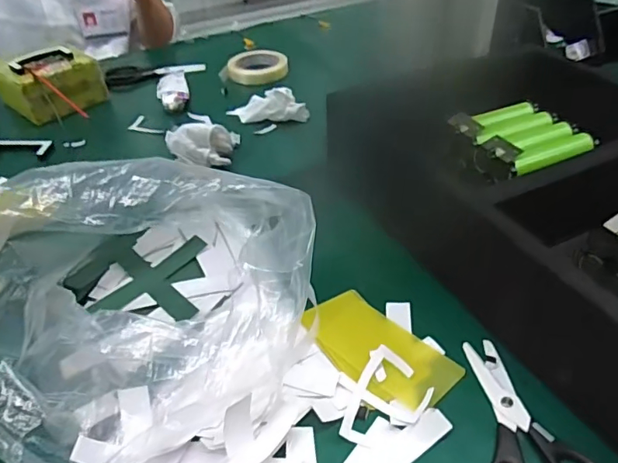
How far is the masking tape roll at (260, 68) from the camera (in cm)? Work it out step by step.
Edge pixels: (225, 69), (288, 66)
Physical span ≈ 12.5 cm
Apparent span = sqrt((288 - 225)^2 + (69 - 66)^2) = 63 px
Focal length ≈ 500 px
Depth = focal length * physical span / apparent span = 500 * 12.5 / 63 = 99.2 cm
